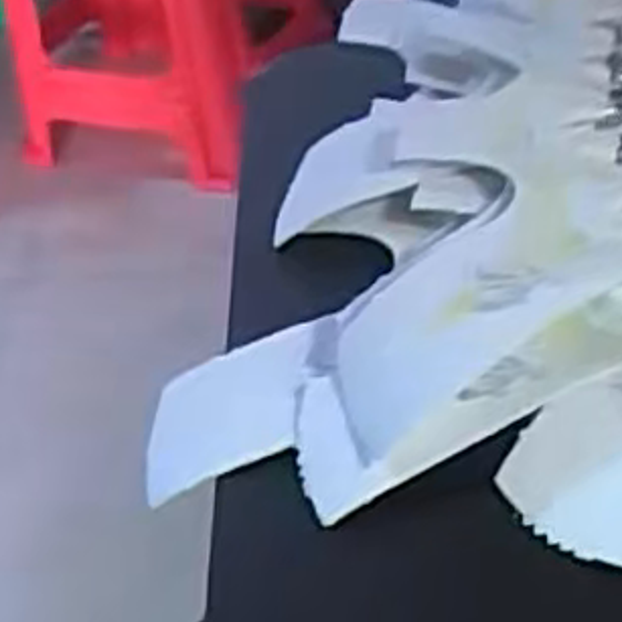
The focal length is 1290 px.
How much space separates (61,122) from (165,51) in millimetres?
179

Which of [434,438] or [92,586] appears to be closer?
[434,438]

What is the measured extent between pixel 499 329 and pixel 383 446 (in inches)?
1.43

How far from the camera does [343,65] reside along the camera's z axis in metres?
0.396

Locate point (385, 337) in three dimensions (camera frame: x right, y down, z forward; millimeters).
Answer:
(17, 6, 298)

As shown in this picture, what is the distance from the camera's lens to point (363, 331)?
0.305 meters

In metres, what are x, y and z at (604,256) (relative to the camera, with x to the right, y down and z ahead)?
(0.067, -0.013, 0.292)

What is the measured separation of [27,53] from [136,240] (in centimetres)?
26.8

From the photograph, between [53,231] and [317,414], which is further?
[53,231]

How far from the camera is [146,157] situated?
1546 millimetres

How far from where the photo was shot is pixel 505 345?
11.10 inches

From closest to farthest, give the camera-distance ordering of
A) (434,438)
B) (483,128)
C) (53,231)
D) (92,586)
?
(434,438)
(483,128)
(92,586)
(53,231)

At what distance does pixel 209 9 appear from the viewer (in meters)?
1.393

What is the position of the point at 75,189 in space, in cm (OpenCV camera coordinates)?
(-27.9, -14.3, 157.8)

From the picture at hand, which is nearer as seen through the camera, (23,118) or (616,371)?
(616,371)

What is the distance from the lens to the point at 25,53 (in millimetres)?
1606

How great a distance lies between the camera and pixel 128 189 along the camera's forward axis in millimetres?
1551

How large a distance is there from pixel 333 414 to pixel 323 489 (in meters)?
0.021

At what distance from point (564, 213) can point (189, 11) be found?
1.160 m

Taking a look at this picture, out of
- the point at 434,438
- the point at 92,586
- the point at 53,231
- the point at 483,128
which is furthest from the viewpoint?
the point at 53,231

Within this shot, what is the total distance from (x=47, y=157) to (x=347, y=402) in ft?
4.775

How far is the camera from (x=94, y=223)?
1.567 meters

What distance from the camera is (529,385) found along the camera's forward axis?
283mm
